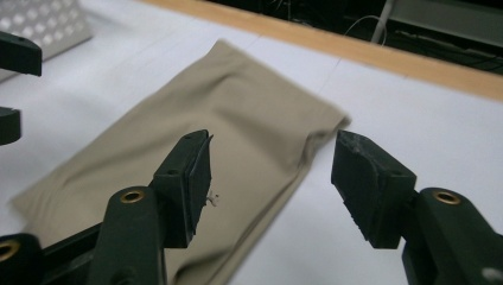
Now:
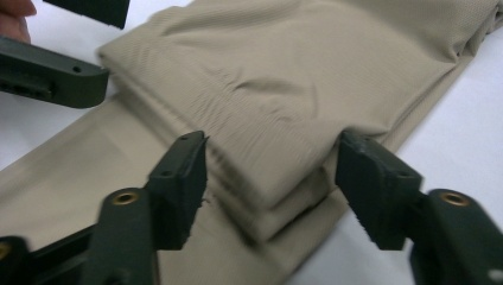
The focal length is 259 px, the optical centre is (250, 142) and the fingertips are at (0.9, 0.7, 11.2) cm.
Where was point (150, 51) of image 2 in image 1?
[49, 205]
